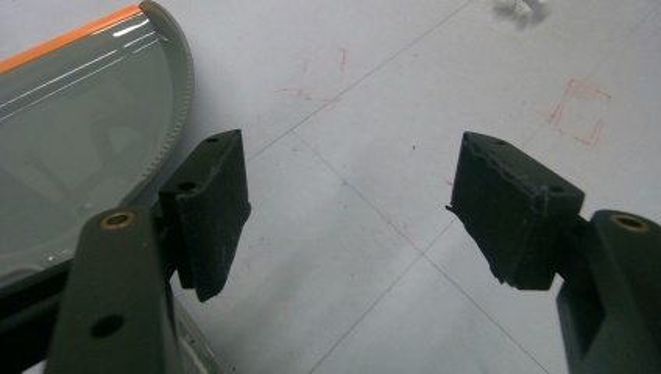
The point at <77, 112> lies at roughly 7.1 inches from the camera.
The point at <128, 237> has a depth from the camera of 2.8 inches.
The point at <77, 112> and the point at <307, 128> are 4.9 inches apart.
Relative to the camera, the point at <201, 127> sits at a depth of 7.1 inches.
